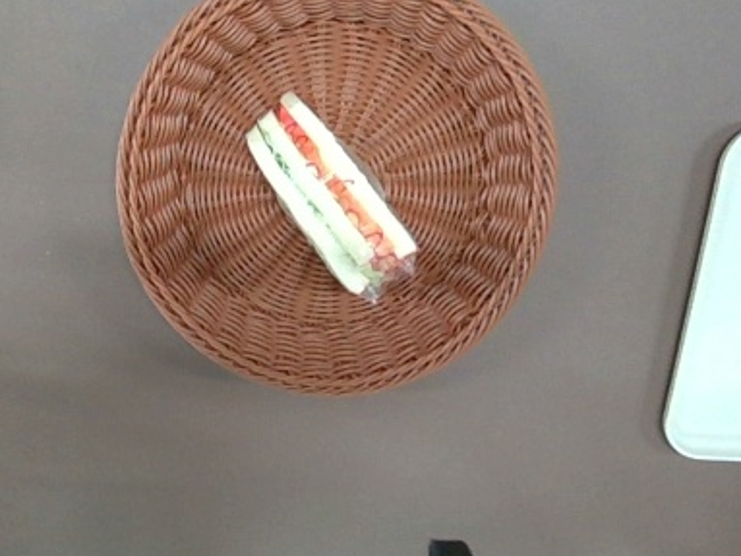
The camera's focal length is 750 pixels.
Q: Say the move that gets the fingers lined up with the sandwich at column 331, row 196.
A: right by 0.053 meters, up by 0.071 meters
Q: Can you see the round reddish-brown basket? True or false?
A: true
